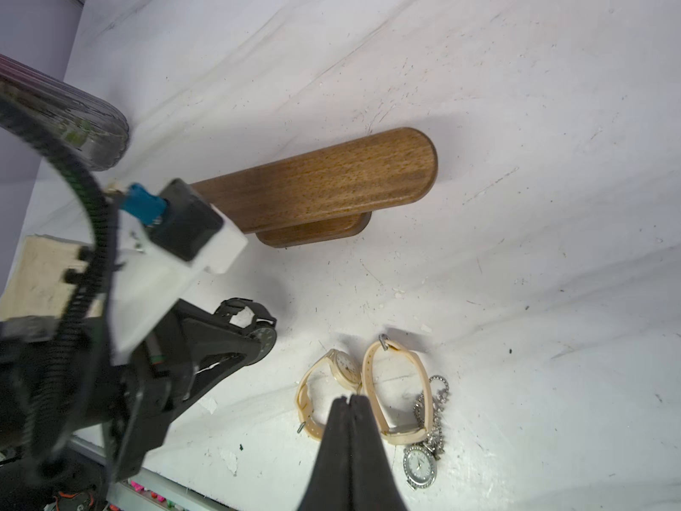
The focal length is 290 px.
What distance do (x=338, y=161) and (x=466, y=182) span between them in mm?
126

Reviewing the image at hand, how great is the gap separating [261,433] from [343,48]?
403 millimetres

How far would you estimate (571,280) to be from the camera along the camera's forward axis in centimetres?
21.9

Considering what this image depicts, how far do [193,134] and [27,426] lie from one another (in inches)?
14.03

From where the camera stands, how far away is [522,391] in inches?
8.62

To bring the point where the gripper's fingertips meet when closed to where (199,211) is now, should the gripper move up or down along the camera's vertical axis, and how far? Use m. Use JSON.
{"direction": "up", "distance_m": 0.071}

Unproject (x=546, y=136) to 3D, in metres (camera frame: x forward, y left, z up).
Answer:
(0.241, -0.178, 0.097)

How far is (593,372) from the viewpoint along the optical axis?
0.205m

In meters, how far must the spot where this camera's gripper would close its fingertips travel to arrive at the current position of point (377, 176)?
0.150

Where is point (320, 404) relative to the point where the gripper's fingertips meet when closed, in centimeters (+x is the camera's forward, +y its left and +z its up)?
(17.9, 2.2, -8.2)

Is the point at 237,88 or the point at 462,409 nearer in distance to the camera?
the point at 462,409

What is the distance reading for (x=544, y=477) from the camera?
206mm

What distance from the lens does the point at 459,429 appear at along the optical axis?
0.755 ft

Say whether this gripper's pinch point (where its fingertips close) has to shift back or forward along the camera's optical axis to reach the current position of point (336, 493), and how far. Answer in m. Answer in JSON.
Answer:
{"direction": "back", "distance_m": 0.036}

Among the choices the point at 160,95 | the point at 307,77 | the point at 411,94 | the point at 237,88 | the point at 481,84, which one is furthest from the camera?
the point at 160,95

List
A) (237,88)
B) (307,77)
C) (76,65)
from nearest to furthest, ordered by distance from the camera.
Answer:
(307,77)
(237,88)
(76,65)

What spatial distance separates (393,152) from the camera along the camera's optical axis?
20.0cm

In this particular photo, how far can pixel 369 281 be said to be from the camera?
0.277m

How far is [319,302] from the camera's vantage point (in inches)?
11.52

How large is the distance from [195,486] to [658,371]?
1.363 feet

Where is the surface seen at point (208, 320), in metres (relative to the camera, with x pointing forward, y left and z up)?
(0.218, 0.098, -0.045)

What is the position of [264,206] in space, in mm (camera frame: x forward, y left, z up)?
(236, 62, 38)

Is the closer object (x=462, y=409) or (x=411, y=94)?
(x=462, y=409)

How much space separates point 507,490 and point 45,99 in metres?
0.638

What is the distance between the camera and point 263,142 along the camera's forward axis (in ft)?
1.160

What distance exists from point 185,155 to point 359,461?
43.5 cm

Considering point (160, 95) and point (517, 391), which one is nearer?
point (517, 391)
